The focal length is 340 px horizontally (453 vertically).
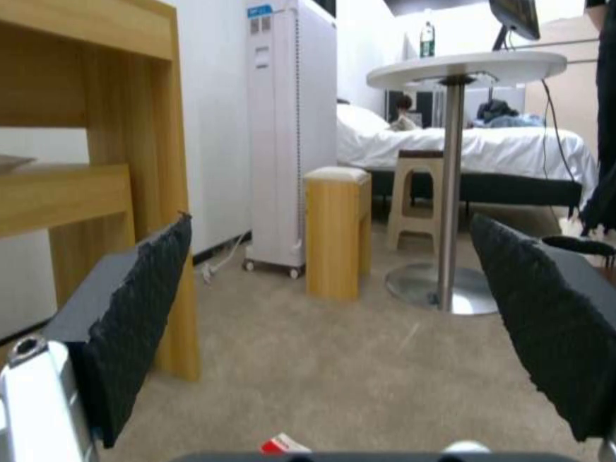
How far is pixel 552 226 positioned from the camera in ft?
7.659

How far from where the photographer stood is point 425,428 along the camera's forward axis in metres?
0.859

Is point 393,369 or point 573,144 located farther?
point 573,144

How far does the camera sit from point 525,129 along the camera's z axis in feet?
7.811

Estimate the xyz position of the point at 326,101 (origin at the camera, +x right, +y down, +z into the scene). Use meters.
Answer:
(0.092, -0.493, 1.744)

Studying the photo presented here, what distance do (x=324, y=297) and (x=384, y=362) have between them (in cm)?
45.6

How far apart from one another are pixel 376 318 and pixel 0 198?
3.720 ft

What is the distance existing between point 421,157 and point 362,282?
88.0 centimetres

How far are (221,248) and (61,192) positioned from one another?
141.4 centimetres

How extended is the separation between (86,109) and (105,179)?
0.292m

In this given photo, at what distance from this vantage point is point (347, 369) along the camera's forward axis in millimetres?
1060

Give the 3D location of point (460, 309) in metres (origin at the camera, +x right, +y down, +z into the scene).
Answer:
(0.611, 0.237, 1.378)

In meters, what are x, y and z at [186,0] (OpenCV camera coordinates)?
(-0.652, -0.926, 1.821)

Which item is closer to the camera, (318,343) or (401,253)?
(318,343)

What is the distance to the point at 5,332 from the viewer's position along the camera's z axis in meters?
1.067

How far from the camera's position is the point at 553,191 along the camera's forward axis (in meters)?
2.279

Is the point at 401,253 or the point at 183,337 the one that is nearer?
the point at 183,337

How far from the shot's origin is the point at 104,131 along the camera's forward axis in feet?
3.213

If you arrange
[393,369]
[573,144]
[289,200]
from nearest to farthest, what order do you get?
[393,369], [289,200], [573,144]

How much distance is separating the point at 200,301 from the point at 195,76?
0.993 m

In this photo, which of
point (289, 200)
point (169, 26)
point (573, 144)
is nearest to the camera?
point (169, 26)

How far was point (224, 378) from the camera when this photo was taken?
102.2 cm

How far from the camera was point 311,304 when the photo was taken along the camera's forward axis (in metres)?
1.446
